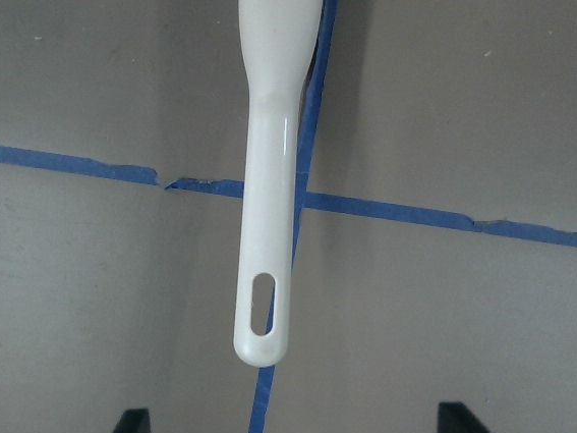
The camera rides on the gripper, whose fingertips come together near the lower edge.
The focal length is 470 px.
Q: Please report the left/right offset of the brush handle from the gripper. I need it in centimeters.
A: Left 0.2 centimetres.
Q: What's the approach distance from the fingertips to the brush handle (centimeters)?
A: 6.3 centimetres.
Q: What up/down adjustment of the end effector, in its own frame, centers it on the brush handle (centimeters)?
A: Up 14.7 centimetres.
